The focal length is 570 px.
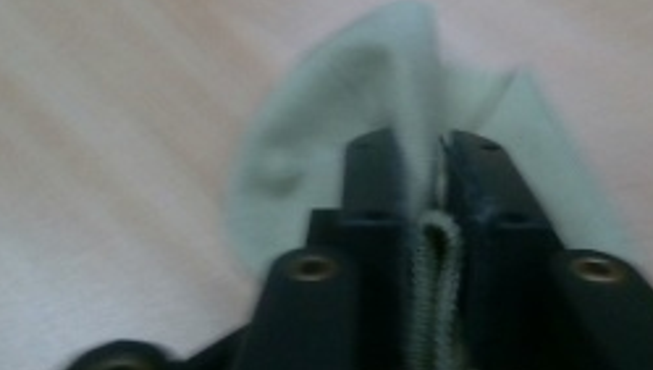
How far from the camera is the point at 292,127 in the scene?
4.41 inches

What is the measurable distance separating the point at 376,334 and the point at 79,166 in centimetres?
8.8

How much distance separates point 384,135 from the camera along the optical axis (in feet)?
0.343

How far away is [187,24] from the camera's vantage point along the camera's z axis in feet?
0.487

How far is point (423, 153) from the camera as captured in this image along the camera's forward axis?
10.2 centimetres

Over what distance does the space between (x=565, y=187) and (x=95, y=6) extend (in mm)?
127

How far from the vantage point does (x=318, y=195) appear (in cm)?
10.3

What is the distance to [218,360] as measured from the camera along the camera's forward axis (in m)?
0.066

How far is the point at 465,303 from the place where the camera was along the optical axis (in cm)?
8.2

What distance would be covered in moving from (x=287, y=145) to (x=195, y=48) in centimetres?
5.1

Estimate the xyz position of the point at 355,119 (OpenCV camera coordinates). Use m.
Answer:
(0.006, -0.013, 0.112)

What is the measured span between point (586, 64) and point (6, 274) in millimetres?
139

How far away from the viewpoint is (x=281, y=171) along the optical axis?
0.107 metres

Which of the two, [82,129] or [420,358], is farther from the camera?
[82,129]

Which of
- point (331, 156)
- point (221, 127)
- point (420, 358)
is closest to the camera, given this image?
point (420, 358)

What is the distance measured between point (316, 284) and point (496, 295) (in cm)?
2.5

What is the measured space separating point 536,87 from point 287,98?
0.189 feet

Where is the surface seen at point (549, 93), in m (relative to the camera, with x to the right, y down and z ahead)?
(0.052, -0.022, 0.129)

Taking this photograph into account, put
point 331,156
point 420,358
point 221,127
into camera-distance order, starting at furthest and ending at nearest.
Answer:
point 221,127 > point 331,156 > point 420,358

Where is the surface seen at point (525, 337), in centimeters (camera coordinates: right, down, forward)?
(2.7, 2.0, 7.6)

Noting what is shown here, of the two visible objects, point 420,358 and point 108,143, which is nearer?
point 420,358

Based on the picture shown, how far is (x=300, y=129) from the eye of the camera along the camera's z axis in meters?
0.112

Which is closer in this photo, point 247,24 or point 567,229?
point 567,229
